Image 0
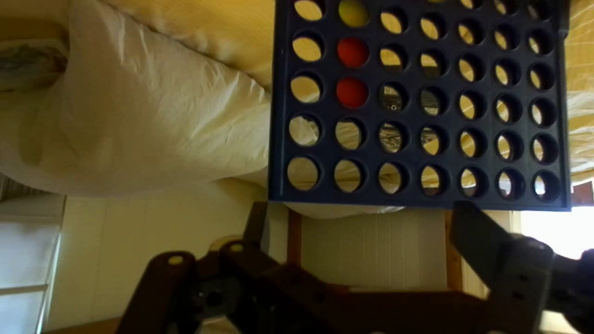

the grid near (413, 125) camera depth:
26.5 cm
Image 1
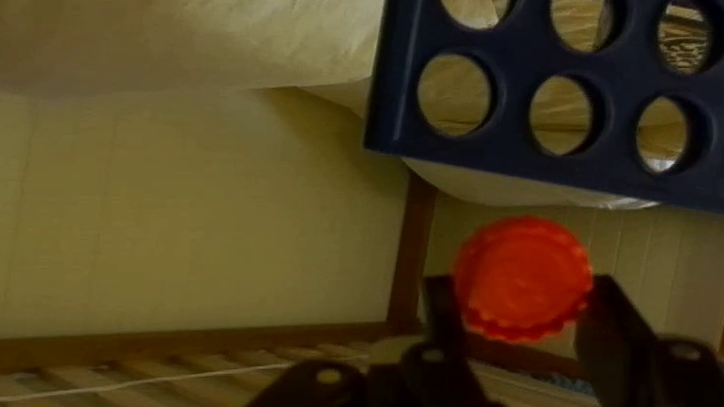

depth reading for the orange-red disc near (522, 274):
15.6 cm
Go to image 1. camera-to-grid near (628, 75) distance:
21.6 cm
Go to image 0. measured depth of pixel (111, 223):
133.8 cm
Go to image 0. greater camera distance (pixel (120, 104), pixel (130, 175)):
pixel (130, 175)
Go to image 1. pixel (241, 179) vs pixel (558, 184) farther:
pixel (241, 179)
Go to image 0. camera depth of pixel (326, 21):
24.5 cm
